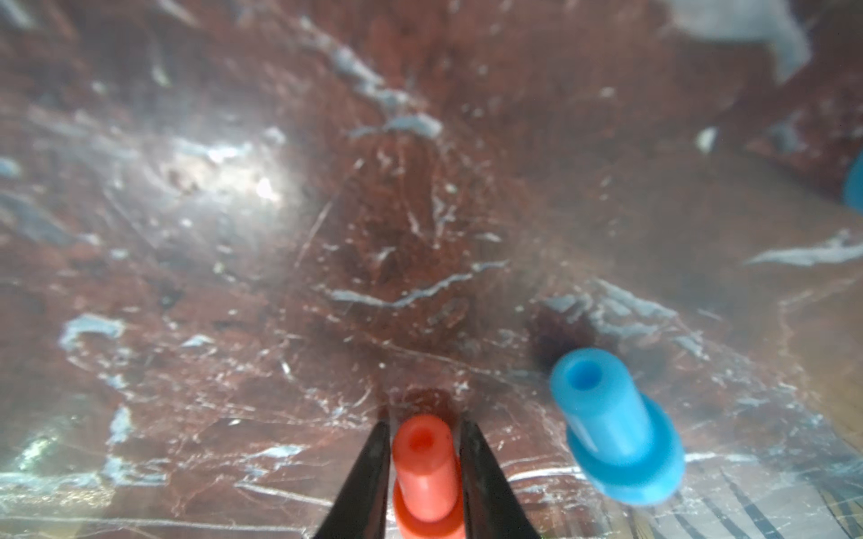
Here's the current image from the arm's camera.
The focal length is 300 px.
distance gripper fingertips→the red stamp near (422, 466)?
12 millimeters
